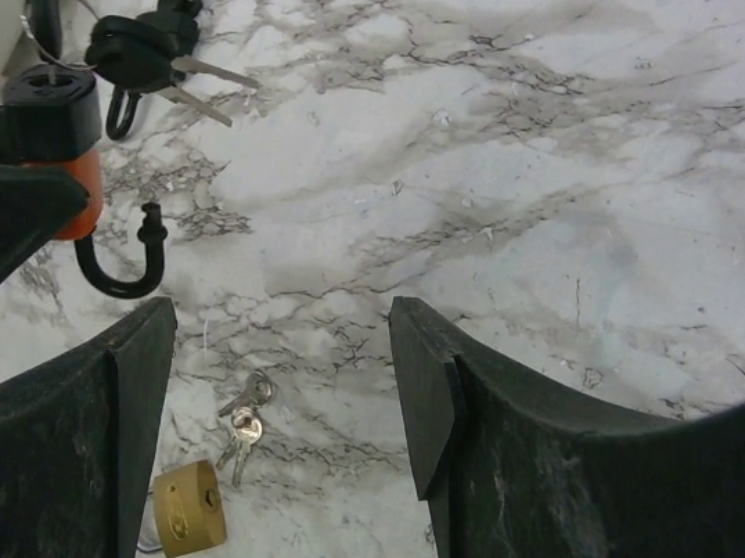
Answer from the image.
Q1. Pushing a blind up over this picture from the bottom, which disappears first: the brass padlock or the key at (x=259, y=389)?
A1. the brass padlock

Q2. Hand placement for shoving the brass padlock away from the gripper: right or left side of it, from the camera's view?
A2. right

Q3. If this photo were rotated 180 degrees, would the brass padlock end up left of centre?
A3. no

